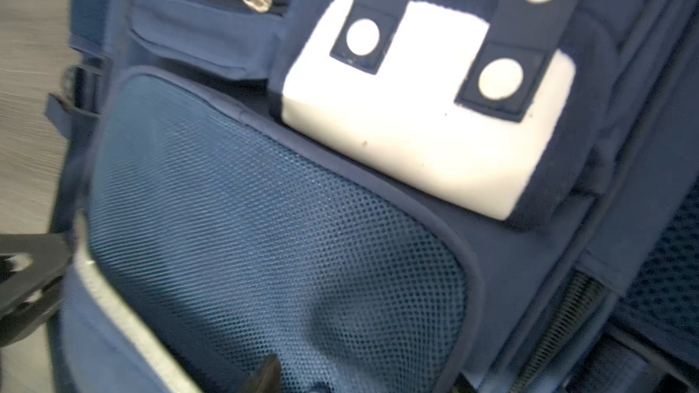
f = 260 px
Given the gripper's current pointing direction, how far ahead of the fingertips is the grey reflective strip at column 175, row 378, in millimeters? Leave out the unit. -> 7
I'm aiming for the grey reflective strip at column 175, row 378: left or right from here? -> left
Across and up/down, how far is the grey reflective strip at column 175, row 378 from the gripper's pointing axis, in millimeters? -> left: 81, then down: 20
